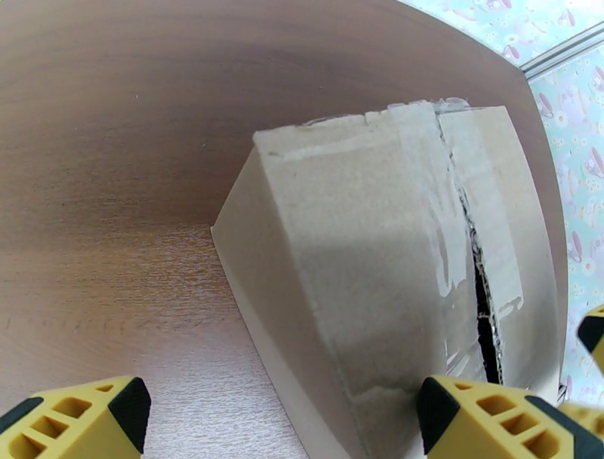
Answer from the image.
(1) What's the range from the camera to the express box near (x=377, y=241)? I need it in centimeters.
Solution: 8.6 cm, roughly.
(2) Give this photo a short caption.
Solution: Taped box on a wooden table
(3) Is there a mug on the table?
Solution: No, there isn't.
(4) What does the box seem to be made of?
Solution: The box seems to be made of brown cardboard.
